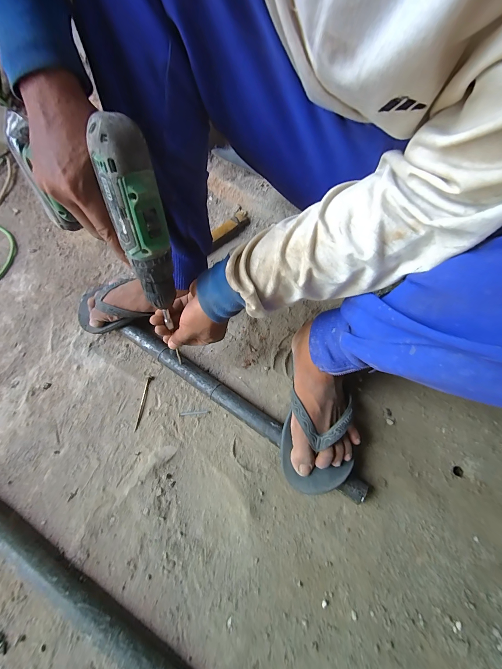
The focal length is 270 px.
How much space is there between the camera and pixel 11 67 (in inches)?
9.04

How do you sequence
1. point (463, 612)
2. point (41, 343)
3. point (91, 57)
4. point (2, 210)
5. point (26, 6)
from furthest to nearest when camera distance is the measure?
point (2, 210) > point (41, 343) > point (463, 612) > point (91, 57) > point (26, 6)

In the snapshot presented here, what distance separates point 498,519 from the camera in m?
0.363

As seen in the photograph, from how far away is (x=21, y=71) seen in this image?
228mm

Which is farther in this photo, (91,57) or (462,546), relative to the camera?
(462,546)

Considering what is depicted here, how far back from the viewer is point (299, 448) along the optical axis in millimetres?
361

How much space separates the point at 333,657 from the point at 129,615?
0.837ft

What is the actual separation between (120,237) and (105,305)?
0.225 metres

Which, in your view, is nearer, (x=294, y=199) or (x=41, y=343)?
(x=294, y=199)

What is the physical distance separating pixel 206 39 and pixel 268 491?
539 millimetres

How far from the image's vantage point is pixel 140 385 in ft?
1.561

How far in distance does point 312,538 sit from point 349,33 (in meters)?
0.501

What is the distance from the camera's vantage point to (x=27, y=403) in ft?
1.562

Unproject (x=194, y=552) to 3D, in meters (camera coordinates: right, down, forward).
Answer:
(-0.078, 0.300, 0.370)

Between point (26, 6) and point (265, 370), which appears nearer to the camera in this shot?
point (26, 6)

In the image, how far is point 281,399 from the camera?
44.7 cm

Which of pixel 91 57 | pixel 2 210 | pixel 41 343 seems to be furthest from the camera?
pixel 2 210

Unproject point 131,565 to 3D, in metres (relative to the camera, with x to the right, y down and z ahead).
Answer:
(-0.163, 0.316, 0.368)

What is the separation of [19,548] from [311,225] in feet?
1.794

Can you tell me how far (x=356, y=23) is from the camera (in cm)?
15.1

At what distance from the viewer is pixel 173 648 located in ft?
1.081

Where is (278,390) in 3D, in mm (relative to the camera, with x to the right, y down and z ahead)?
(46, 94, 455)

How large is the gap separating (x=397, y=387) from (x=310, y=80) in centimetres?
43.0
